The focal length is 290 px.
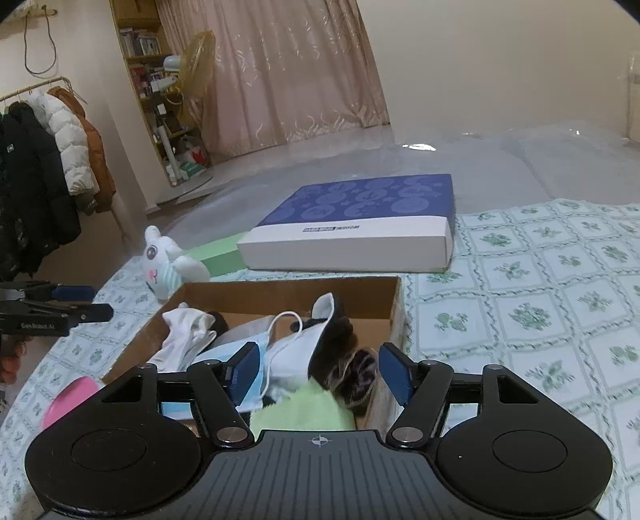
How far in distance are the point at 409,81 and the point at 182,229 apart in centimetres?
101.3

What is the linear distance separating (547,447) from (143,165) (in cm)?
206.1

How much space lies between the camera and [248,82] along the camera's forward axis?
5.752 feet

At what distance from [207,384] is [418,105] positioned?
124.9cm

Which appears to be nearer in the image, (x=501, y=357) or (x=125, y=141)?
(x=501, y=357)

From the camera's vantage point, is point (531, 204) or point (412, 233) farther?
point (531, 204)

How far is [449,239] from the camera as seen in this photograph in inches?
15.39

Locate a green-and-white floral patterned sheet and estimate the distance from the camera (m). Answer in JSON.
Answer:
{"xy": [540, 288], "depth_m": 0.308}

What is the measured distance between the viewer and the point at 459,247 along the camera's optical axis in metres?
0.428

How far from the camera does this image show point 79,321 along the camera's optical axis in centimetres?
22.2

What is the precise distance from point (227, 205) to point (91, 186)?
0.632m

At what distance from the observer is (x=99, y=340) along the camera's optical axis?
0.499 m

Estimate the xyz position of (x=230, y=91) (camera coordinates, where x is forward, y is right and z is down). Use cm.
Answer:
(181.1, -64.5, -135.5)

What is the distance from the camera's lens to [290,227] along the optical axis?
52.4cm

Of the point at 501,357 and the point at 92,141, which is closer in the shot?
the point at 501,357

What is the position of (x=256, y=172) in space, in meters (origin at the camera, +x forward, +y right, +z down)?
(1.386, -0.306, -0.511)

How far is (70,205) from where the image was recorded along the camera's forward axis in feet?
2.773

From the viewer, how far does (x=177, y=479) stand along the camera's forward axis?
0.040 m
